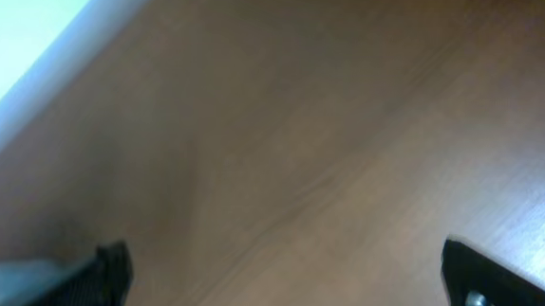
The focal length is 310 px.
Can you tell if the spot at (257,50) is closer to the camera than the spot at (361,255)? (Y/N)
N

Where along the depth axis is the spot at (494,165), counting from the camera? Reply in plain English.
The spot at (494,165) sits about 29.5 cm away.

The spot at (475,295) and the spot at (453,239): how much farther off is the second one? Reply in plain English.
By about 21.9 cm.

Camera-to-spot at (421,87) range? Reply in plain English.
32.2 cm from the camera.

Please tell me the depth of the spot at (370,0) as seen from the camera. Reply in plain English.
Roughly 35.0 cm from the viewpoint.

